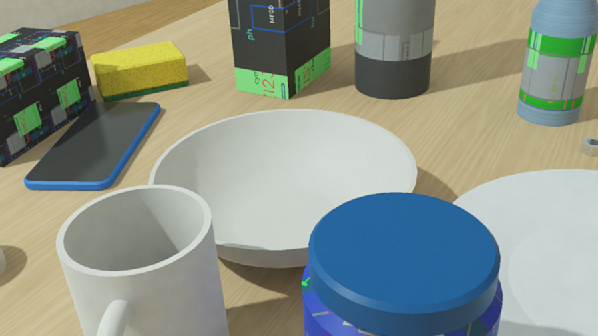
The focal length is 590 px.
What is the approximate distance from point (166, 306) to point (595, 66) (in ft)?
1.816

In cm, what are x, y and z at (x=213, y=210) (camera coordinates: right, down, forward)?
(-6.0, 3.0, 41.4)

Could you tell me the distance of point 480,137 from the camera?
0.505 meters

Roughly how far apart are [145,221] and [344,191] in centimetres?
17.2

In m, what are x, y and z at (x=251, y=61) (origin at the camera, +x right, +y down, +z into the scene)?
(-0.046, -0.105, 0.585)

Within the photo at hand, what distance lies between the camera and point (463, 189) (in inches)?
17.20

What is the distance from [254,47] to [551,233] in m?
0.324

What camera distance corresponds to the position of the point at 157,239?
0.995 feet

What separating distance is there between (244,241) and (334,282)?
192mm

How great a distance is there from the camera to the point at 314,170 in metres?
0.448

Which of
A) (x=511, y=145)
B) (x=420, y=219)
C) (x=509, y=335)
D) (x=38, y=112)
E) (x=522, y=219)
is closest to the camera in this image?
(x=420, y=219)

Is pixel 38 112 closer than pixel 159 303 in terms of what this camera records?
No

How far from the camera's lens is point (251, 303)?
0.345 meters

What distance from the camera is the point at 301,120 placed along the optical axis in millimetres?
457

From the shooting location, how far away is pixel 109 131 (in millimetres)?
526

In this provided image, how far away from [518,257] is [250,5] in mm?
334

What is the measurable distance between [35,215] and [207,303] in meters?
0.228

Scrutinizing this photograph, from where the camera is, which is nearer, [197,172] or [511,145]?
[197,172]

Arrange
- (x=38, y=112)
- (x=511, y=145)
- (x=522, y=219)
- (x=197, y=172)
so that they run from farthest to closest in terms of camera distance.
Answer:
(x=38, y=112), (x=511, y=145), (x=197, y=172), (x=522, y=219)

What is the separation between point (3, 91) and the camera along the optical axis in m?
0.484

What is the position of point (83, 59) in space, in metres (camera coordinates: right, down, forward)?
(-0.207, -0.104, 0.570)

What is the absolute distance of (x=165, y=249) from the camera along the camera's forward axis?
307 millimetres

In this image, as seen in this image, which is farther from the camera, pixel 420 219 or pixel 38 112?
pixel 38 112
